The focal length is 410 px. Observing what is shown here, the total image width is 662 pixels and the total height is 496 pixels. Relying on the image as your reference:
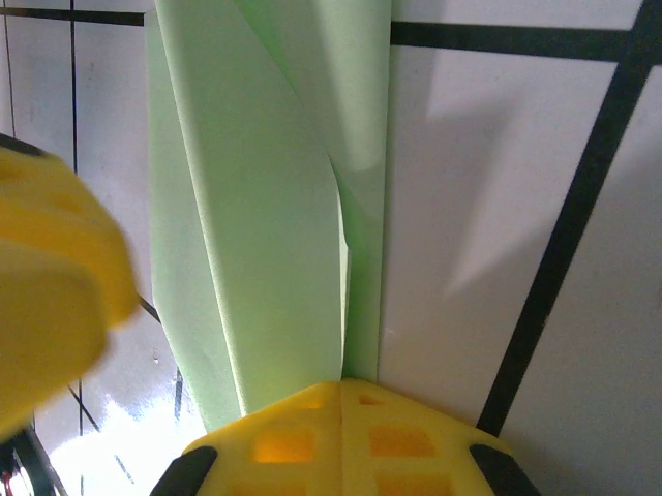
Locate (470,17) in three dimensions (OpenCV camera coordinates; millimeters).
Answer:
(23, -38, 66)

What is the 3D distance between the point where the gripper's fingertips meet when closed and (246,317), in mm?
30

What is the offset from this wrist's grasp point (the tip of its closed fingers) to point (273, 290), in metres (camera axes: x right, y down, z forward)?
(-0.015, -0.025, 0.003)

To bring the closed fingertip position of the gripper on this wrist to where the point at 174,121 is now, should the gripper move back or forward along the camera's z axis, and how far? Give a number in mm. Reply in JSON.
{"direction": "forward", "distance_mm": 34}

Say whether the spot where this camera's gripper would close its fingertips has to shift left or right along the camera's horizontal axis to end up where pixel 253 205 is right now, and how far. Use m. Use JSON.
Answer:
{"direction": "left", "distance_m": 0.020}

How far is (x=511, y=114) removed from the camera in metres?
0.06

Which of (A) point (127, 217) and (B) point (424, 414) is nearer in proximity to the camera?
(B) point (424, 414)

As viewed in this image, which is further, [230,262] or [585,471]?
[230,262]

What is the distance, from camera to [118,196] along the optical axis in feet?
0.53

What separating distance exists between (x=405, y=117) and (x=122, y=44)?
12.1 cm

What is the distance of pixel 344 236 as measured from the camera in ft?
0.28

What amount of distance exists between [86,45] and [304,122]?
13.0 centimetres

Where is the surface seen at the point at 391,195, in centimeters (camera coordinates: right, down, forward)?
(1.2, -1.1, 8.0)

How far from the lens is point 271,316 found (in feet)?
0.32

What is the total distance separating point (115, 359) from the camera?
18.9 centimetres

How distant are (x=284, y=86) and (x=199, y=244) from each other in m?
0.06

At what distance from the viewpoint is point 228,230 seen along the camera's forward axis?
0.10 meters

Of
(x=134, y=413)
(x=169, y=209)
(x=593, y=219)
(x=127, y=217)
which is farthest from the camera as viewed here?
(x=134, y=413)

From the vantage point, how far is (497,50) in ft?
0.21

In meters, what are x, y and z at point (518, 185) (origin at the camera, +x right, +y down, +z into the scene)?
(0.030, -0.011, 0.064)

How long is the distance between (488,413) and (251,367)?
0.06 meters

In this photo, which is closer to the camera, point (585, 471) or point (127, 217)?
point (585, 471)

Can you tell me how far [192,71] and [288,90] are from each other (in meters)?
0.03

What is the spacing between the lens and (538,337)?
66 millimetres

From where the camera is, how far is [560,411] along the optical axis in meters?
0.07

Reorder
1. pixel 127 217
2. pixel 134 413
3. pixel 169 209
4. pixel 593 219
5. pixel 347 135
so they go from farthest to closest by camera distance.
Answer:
pixel 134 413, pixel 127 217, pixel 169 209, pixel 347 135, pixel 593 219

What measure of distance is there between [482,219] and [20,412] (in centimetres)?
7.1
